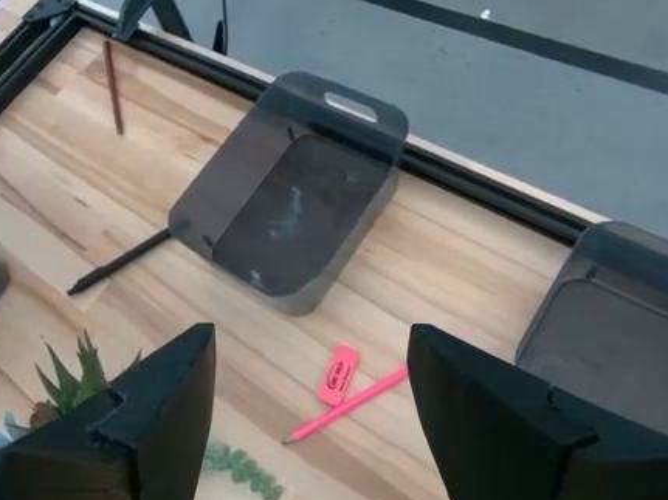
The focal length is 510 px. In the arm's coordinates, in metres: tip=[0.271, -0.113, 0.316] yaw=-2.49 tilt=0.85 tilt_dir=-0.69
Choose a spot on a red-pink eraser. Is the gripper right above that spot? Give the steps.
Red-pink eraser: pixel (340, 373)
Going straight down, the gripper lands at: (390, 463)
Offset right in the image ~ -0.034 m
Offset up in the image ~ 0.070 m
Image right, in the arm's axes = (cos(yaw), sin(yaw)) = (cos(-2.49), sin(-2.49)) = (-0.795, -0.606)
Image up, in the arm's axes = (-sin(yaw), cos(yaw)) = (0.606, -0.795)
Move = offset right * image right + offset up * image up = -0.034 * (-0.795, -0.606) + 0.070 * (0.606, -0.795) = (0.069, -0.035) m
New position = tip + move = (0.271, -0.113) + (0.069, -0.035) = (0.340, -0.148) m
Length of the move = sqrt(0.069**2 + (-0.035)**2) = 0.077 m
Lined up (within 0.02 m)? 0.077 >= 0.02, so no
